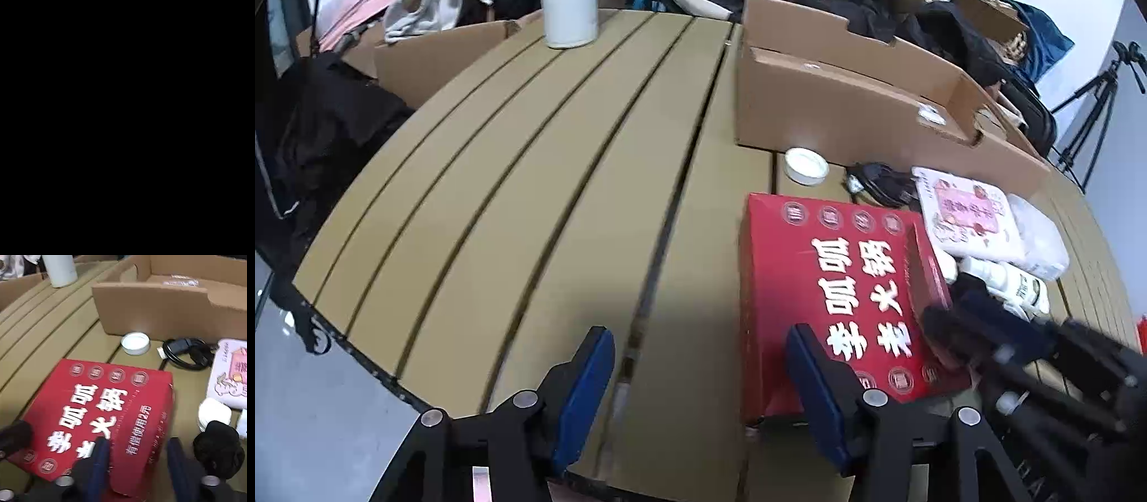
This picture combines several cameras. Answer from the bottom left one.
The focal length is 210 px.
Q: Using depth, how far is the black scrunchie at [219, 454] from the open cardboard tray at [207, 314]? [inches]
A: 5.0 in
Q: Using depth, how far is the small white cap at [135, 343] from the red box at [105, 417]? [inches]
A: 4.1 in
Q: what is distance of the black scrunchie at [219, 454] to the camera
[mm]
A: 117 mm
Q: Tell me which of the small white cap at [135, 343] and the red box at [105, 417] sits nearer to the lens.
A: the red box
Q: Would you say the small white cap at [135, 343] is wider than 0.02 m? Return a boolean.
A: true
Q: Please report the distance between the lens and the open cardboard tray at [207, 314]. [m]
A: 0.177 m
